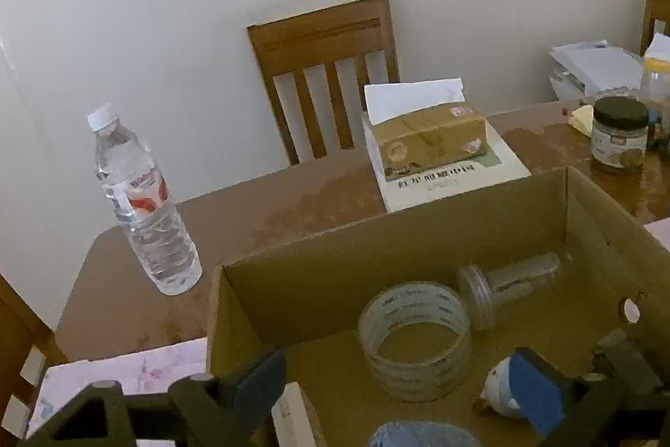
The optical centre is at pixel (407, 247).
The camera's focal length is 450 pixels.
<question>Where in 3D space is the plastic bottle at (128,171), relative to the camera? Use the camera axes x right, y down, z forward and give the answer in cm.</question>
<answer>-26.2, -7.3, 38.2</answer>
